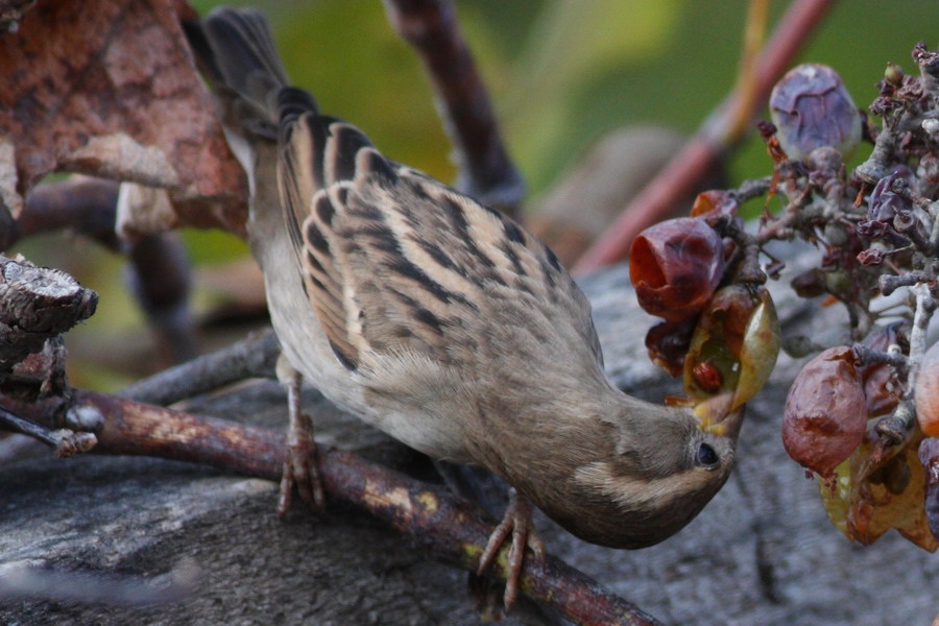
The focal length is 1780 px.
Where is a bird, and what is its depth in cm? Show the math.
Pixel: (440, 320)
Endpoints: (186, 28), (666, 537)
Apparent size = sqrt((666 - 186)**2 + (537 - 28)**2) = 700 px
True size ~ 13.0 cm
Distance from the camera = focal length * true size / apparent size = 1780 * 13.0 / 700 = 33.1 cm
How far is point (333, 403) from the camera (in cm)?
34.1
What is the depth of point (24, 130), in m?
0.319
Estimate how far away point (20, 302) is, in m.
0.251
